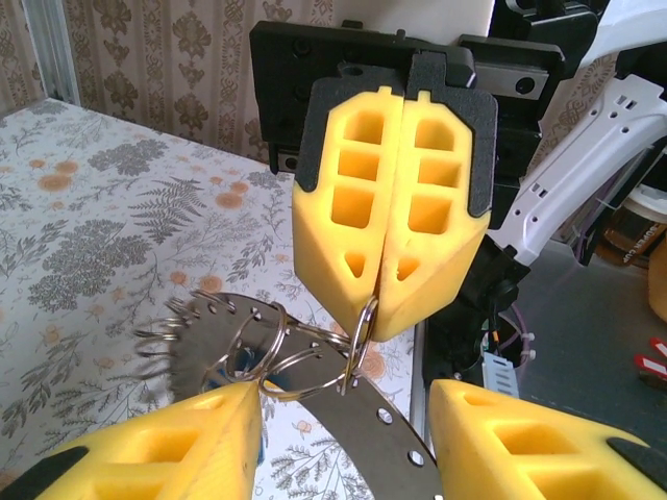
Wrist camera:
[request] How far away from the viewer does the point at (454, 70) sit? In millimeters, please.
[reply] About 117 millimeters.
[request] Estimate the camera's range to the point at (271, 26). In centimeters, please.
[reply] Close to 12.5 centimeters.
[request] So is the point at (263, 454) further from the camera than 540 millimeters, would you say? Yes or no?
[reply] no
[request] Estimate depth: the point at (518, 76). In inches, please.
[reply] It's about 5.2 inches away.
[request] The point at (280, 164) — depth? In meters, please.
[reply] Somewhere near 0.170 meters.
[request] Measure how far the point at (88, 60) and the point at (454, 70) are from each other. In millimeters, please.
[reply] Close to 859 millimeters.
